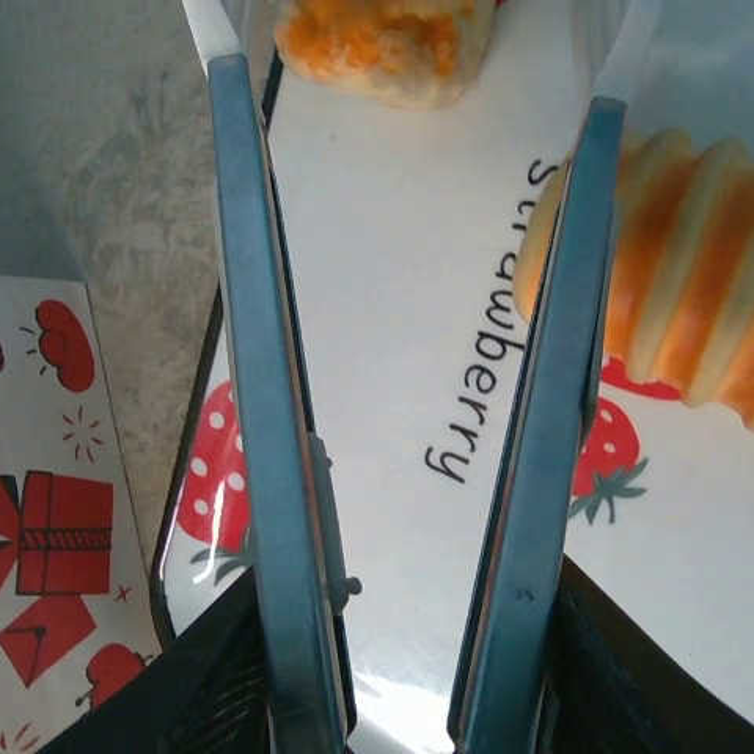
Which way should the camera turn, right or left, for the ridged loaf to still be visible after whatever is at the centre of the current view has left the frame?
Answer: right
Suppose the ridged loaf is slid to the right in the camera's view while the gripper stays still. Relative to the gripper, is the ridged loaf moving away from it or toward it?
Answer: away from it
